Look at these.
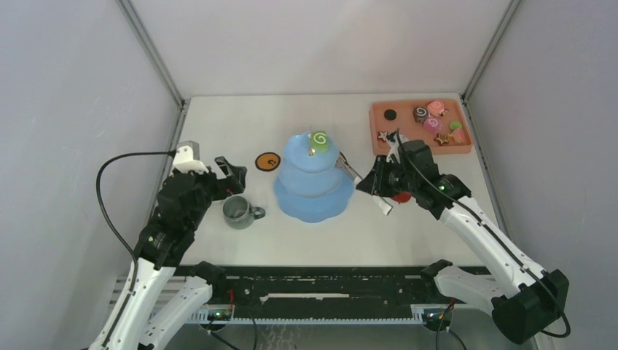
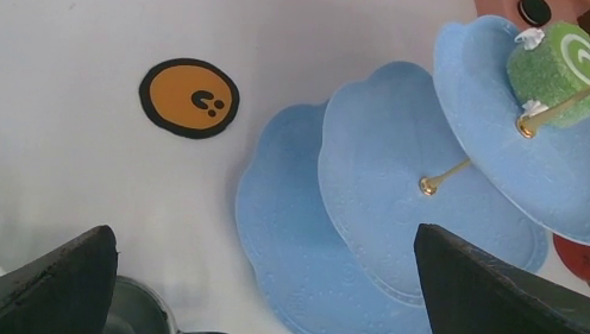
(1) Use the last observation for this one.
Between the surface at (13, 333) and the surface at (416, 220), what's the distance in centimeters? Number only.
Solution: 32.8
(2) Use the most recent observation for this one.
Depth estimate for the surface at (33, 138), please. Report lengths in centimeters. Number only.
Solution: 39.4
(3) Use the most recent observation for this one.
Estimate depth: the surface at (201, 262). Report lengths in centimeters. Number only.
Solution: 41.0
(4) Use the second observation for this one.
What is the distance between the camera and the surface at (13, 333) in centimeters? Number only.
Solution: 8.6
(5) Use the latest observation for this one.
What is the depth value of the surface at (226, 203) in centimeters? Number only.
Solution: 43.9
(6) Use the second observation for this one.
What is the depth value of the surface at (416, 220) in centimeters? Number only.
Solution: 38.3
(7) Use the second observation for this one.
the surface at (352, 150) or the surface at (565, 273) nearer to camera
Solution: surface at (352, 150)
